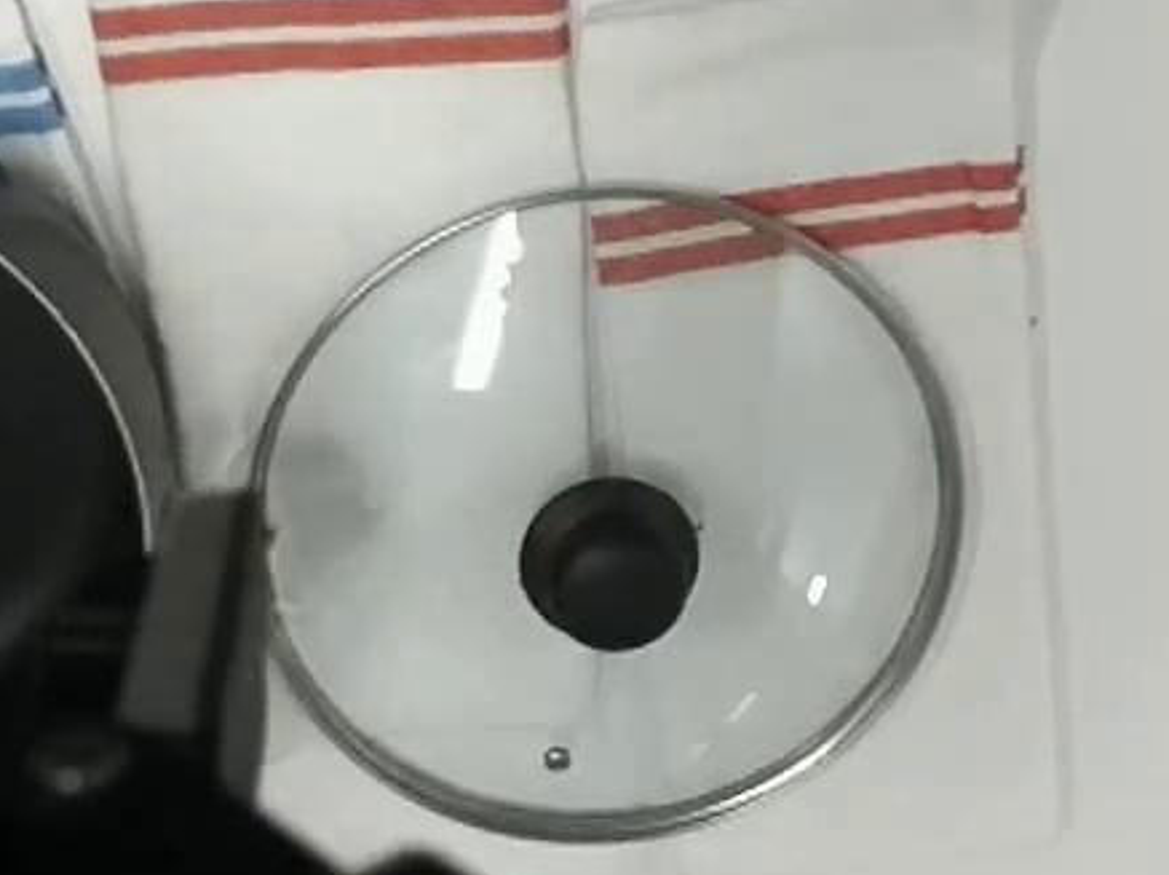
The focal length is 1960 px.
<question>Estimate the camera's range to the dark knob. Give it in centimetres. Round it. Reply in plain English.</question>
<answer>The distance between the camera and the dark knob comes out to 64 cm.</answer>
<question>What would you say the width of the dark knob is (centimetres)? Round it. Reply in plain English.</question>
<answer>The dark knob has a width of 6 cm.</answer>
